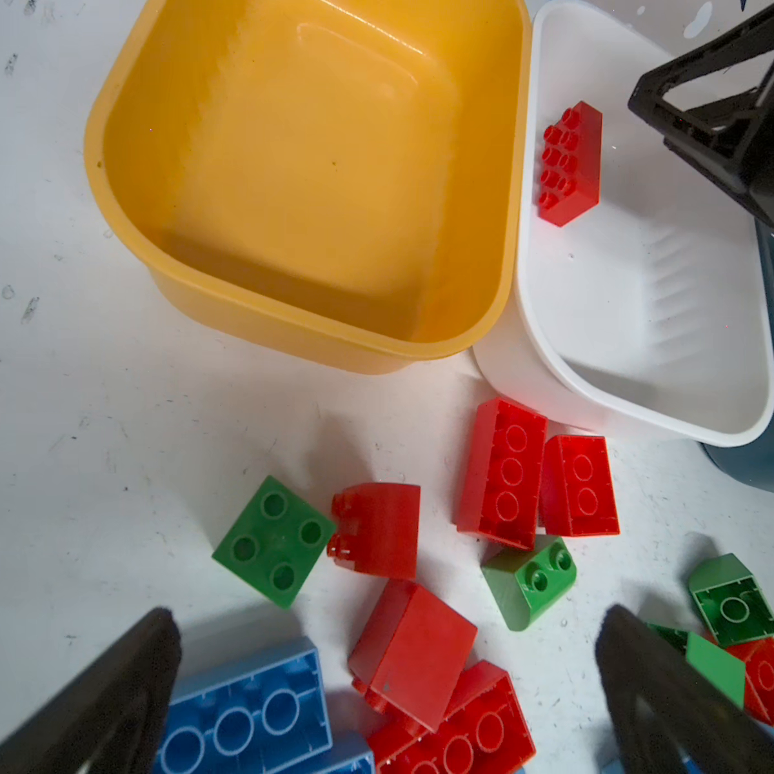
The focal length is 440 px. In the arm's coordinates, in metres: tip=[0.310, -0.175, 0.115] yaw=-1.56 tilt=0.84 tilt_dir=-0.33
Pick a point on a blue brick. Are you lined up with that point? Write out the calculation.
Blue brick: pixel (248, 713)
Where the gripper would land if it went straight down: (314, 591)
Error right in the image ≈ -0.018 m
Error up in the image ≈ -0.038 m
Image right, in the arm's axes = (cos(yaw), sin(yaw)) = (cos(-1.56), sin(-1.56)) = (0.011, -1.000)
Image up, in the arm's axes = (-sin(yaw), cos(yaw)) = (1.000, 0.011)
Move = error right × image right + error up × image up = -0.018 × (0.011, -1.000) + (-0.038) × (1.000, 0.011) = (-0.038, 0.018) m
Goal = tip + move = (0.310, -0.175) + (-0.038, 0.018) = (0.272, -0.157) m
Length of the move = √((-0.038)² + 0.018²) = 0.042 m
Lined up (within 0.02 m)? 0.042 ≥ 0.02, so no
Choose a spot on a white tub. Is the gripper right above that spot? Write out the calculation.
White tub: pixel (626, 342)
Where the gripper would land if it went straight down: (314, 591)
Error right in the image ≈ 0.210 m
Error up in the image ≈ 0.130 m
Image right, in the arm's axes = (cos(yaw), sin(yaw)) = (cos(-1.56), sin(-1.56)) = (0.011, -1.000)
Image up, in the arm's axes = (-sin(yaw), cos(yaw)) = (1.000, 0.011)
Move = error right × image right + error up × image up = 0.210 × (0.011, -1.000) + 0.130 × (1.000, 0.011) = (0.132, -0.209) m
Goal = tip + move = (0.310, -0.175) + (0.132, -0.209) = (0.442, -0.384) m
Length of the move = √(0.132² + (-0.209)²) = 0.247 m
Lined up (within 0.02 m)? 0.247 ≥ 0.02, so no
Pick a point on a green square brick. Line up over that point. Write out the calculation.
Green square brick: pixel (733, 608)
Where the gripper would land if it went straight down: (314, 591)
Error right in the image ≈ 0.241 m
Error up in the image ≈ -0.021 m
Image right, in the arm's axes = (cos(yaw), sin(yaw)) = (cos(-1.56), sin(-1.56)) = (0.011, -1.000)
Image up, in the arm's axes = (-sin(yaw), cos(yaw)) = (1.000, 0.011)
Move = error right × image right + error up × image up = 0.241 × (0.011, -1.000) + (-0.021) × (1.000, 0.011) = (-0.018, -0.241) m
Goal = tip + move = (0.310, -0.175) + (-0.018, -0.241) = (0.292, -0.416) m
Length of the move = √((-0.018)² + (-0.241)²) = 0.242 m
Lined up already (within 0.02 m)? 0.242 ≥ 0.02, so no
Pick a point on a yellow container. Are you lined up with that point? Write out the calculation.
Yellow container: pixel (304, 149)
Where the gripper would land if it went straight down: (314, 591)
Error right in the image ≈ -0.009 m
Error up in the image ≈ 0.209 m
Image right, in the arm's axes = (cos(yaw), sin(yaw)) = (cos(-1.56), sin(-1.56)) = (0.011, -1.000)
Image up, in the arm's axes = (-sin(yaw), cos(yaw)) = (1.000, 0.011)
Move = error right × image right + error up × image up = -0.009 × (0.011, -1.000) + 0.209 × (1.000, 0.011) = (0.209, 0.011) m
Goal = tip + move = (0.310, -0.175) + (0.209, 0.011) = (0.519, -0.164) m
Length of the move = √(0.209² + 0.011²) = 0.209 m
Lined up (within 0.02 m)? 0.209 ≥ 0.02, so no
